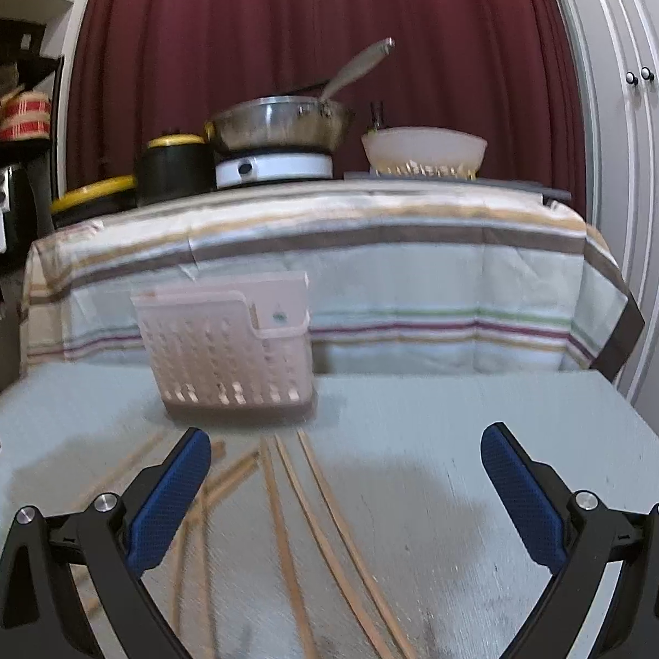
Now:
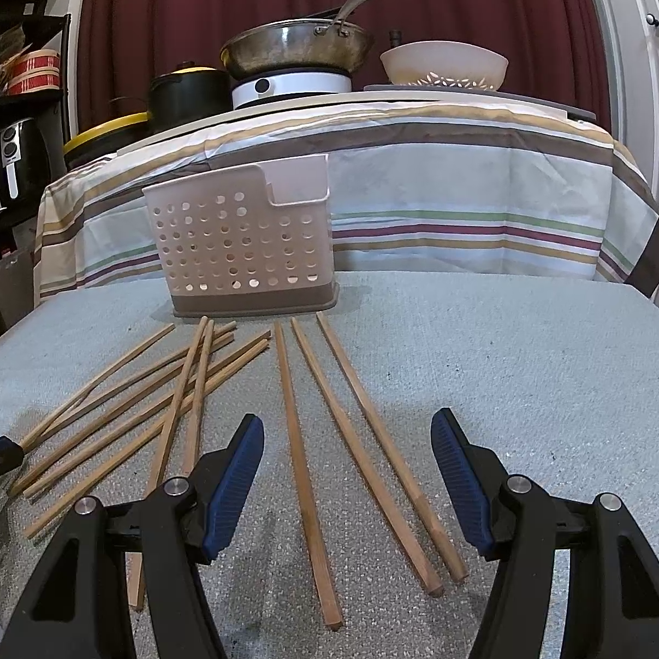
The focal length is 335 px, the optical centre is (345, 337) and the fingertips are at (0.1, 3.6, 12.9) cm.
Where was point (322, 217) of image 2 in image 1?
[301, 341]
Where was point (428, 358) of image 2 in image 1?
[397, 478]
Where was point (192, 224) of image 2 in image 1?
[180, 340]
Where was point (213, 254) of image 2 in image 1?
[200, 369]
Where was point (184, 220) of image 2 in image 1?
[172, 336]
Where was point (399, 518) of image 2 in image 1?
[369, 623]
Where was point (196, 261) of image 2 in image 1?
[184, 374]
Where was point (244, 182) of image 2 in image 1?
[228, 308]
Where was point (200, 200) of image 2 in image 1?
[187, 320]
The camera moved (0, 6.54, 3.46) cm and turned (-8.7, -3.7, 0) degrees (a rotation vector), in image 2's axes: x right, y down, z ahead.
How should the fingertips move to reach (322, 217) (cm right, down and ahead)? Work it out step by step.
In image 1: (301, 341)
Lens distortion: too large to triangulate
Depth by eye ≈ 28.9 cm
Right of the camera ≈ -2.1 cm
Down from the camera ≈ -10.9 cm
From the fingertips = (right, down, depth) − fingertips = (-2.1, -10.9, 28.9) − (0.1, 3.6, 12.9) = (-2.2, -14.5, 16.0) cm
Between the fingers? no
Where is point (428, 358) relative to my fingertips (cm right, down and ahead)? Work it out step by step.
In image 1: (397, 478)
Lens distortion: too large to triangulate
Depth by eye ≈ 24.6 cm
Right of the camera = (x − centre x) × depth ÷ focal length = (428 − 345) × 24.6 ÷ 335 = 6.1 cm
Down from the camera = (y − centre y) × depth ÷ focal length = (358 − 337) × 24.6 ÷ 335 = 1.5 cm
From the fingertips = (right, down, depth) − fingertips = (6.1, 1.5, 24.6) − (0.1, 3.6, 12.9) = (6.0, -2.1, 11.7) cm
Between the fingers? no
